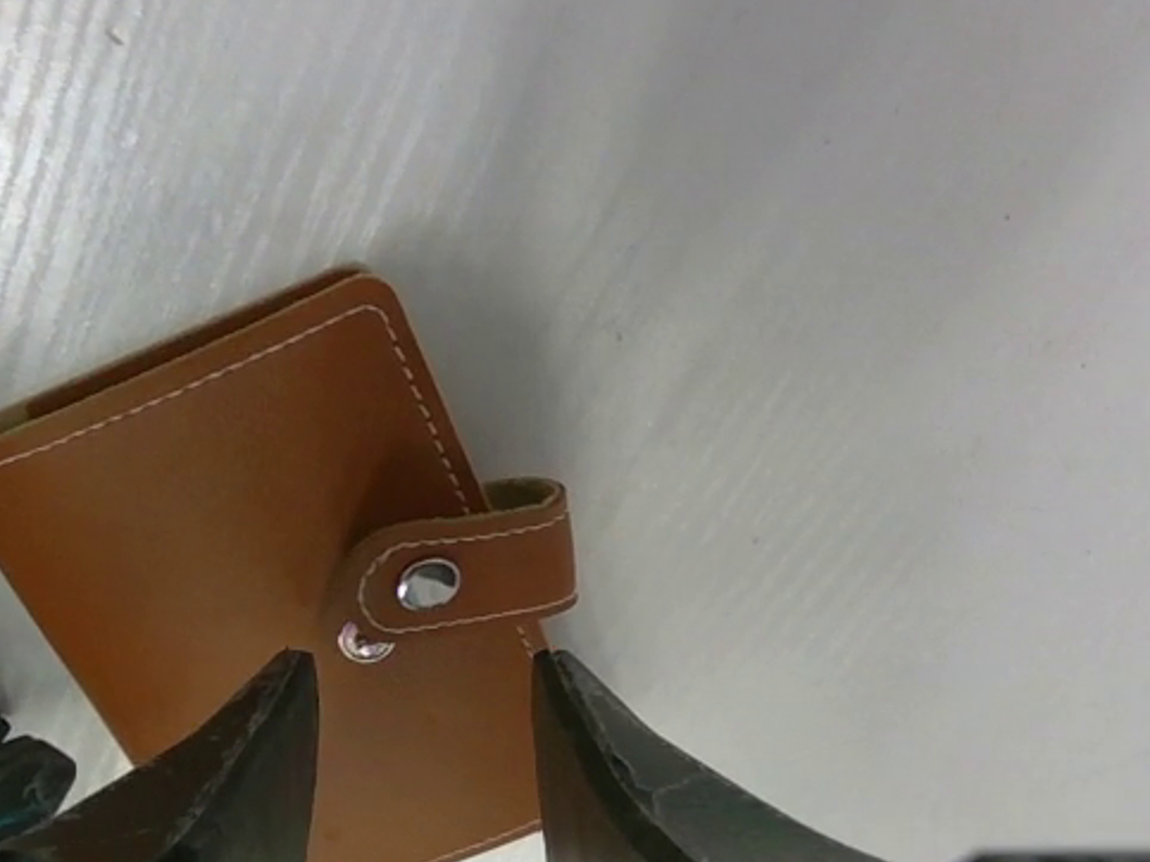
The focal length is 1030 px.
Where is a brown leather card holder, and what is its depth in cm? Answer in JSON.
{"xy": [225, 501], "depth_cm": 15.3}
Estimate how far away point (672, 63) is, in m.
0.145
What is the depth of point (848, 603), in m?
0.188
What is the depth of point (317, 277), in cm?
15.4
